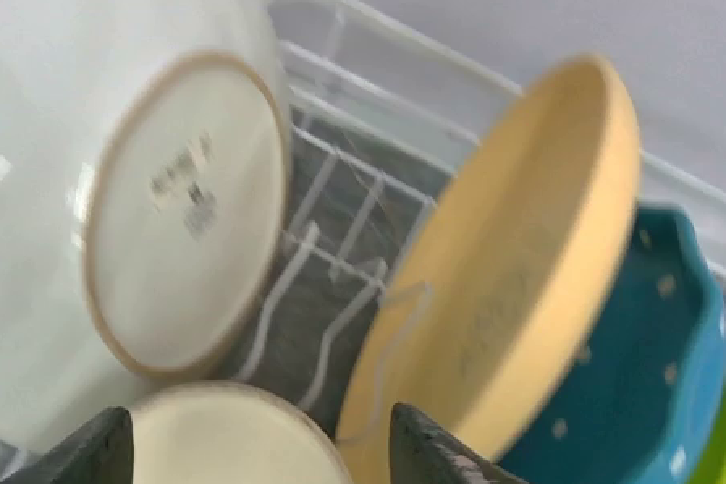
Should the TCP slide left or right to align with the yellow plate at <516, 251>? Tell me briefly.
The yellow plate at <516, 251>? right.
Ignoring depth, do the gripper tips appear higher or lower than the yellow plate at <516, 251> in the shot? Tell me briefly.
The gripper tips are lower in the shot.
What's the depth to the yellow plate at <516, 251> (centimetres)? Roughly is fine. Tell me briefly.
Roughly 29 centimetres from the viewpoint.
